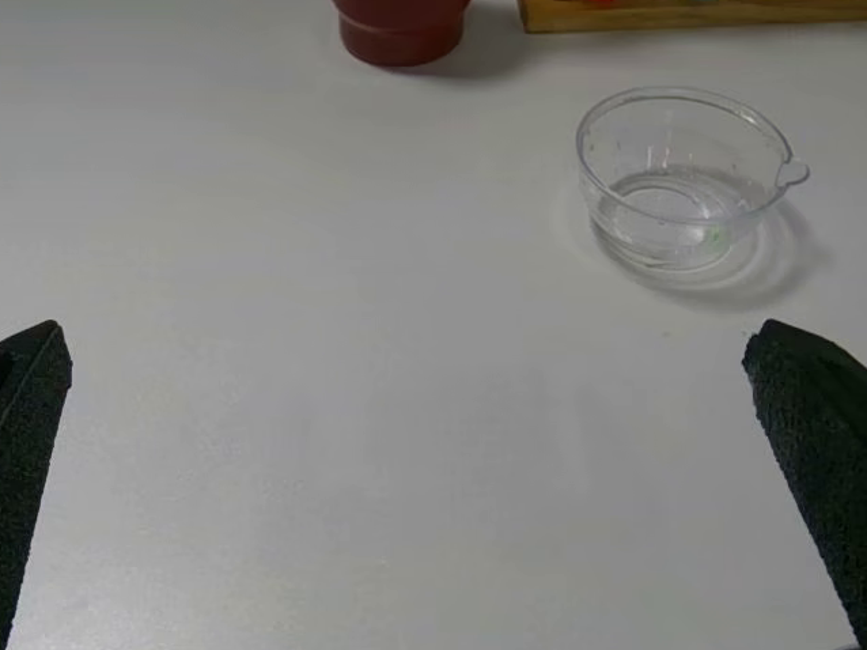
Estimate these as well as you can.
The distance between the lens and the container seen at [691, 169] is 40.8 cm.
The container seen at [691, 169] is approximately 9.1 cm in width.
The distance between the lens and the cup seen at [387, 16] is 44.8 cm.
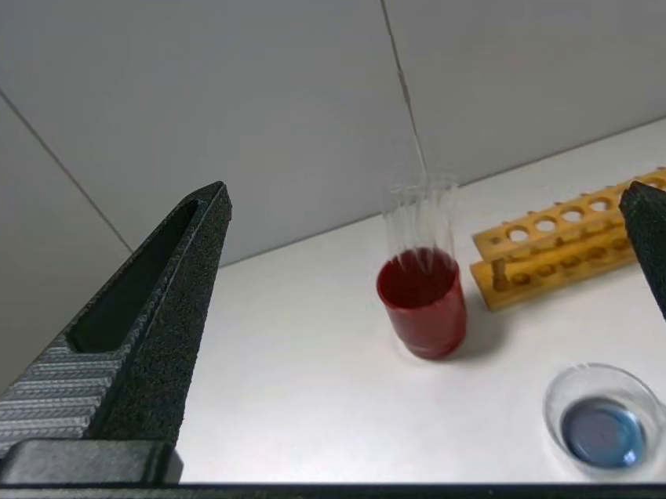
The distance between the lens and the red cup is 50.8 cm.
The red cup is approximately 7.2 cm in width.
